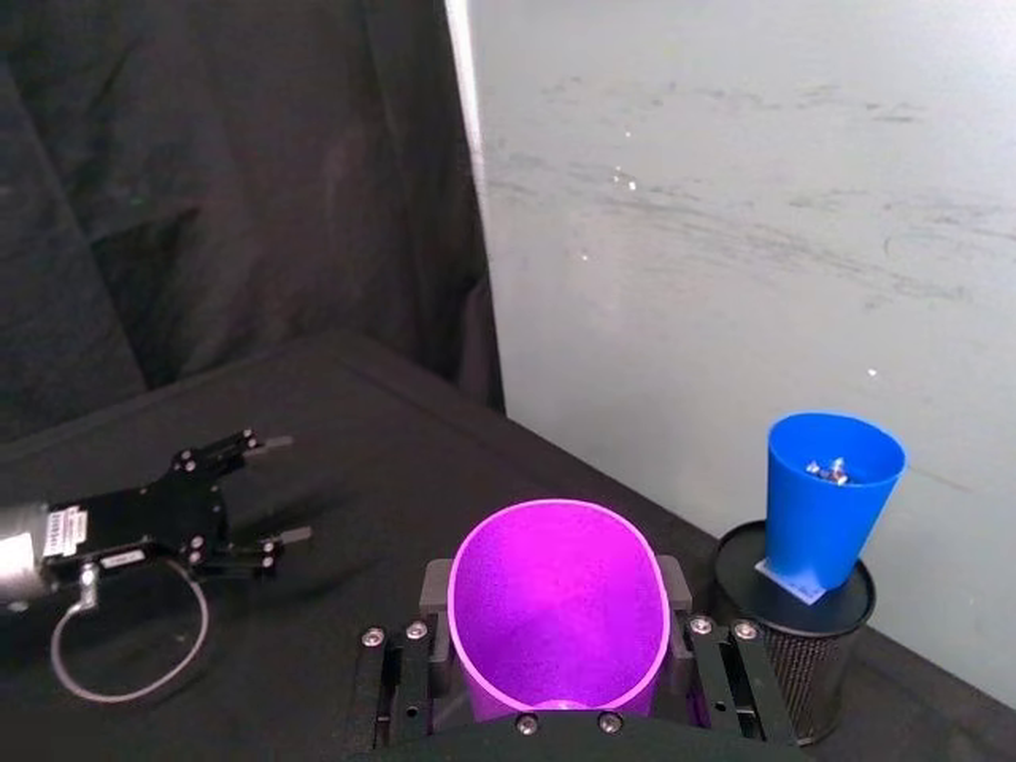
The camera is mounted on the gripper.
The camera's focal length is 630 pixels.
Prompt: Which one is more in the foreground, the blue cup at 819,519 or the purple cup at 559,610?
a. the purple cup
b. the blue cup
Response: a

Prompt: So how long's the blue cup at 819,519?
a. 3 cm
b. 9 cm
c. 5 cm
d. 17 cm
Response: b

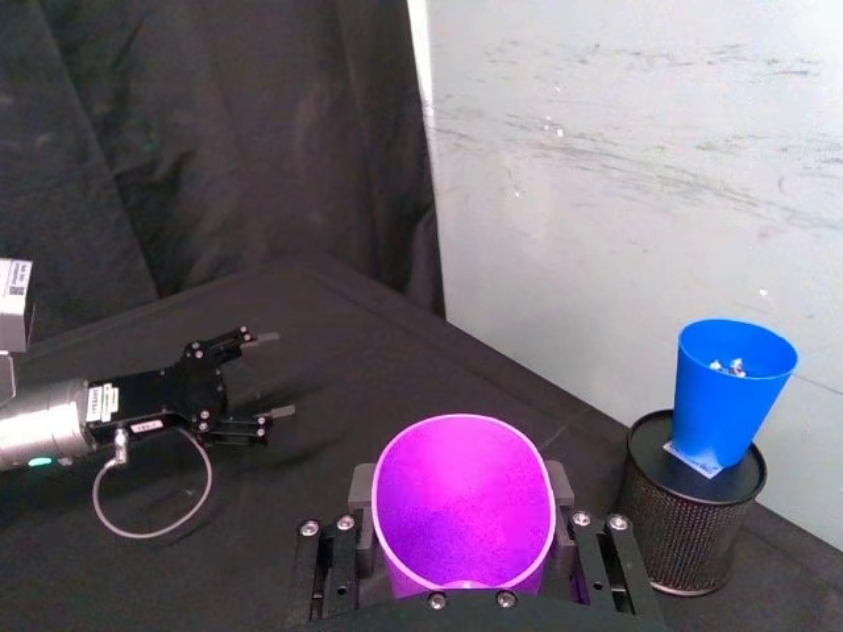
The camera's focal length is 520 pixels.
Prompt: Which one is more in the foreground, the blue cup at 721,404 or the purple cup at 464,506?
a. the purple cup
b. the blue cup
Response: a

